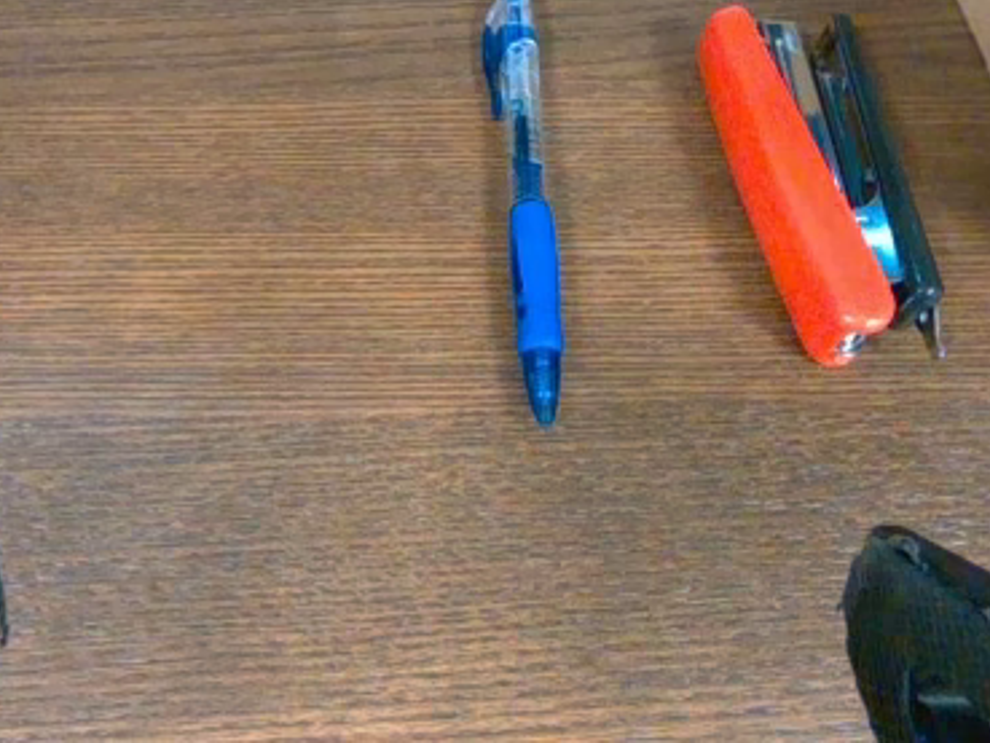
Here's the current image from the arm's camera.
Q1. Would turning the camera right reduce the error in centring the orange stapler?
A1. Yes.

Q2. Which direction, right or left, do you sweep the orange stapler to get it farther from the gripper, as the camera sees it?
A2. Right.

